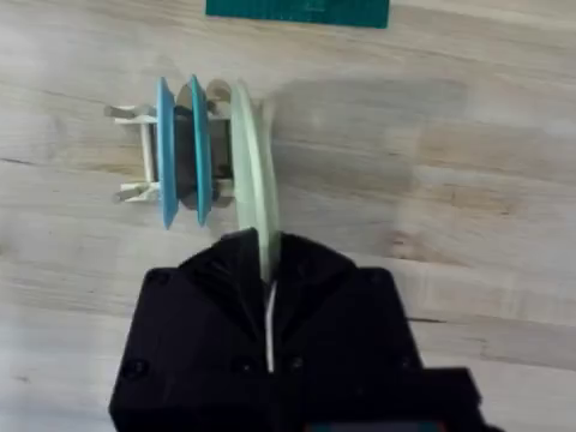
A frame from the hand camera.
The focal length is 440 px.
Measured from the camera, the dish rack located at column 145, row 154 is 38.3 centimeters away.
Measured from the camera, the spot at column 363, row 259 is 42.4 centimeters away.
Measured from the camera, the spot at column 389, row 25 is 39.4 centimeters away.
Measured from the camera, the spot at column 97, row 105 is 38.4 centimeters away.
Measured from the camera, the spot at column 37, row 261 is 39.9 centimeters away.
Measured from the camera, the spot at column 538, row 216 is 43.0 centimeters away.
